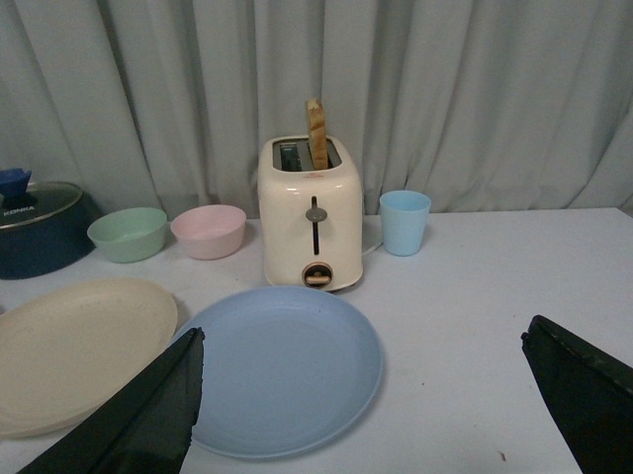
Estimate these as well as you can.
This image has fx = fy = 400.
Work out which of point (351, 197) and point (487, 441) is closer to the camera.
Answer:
Point (487, 441), it seems.
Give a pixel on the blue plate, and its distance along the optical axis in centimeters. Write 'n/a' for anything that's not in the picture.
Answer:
(282, 366), 42.4 centimetres
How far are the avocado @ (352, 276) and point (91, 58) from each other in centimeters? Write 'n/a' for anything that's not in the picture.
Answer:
n/a
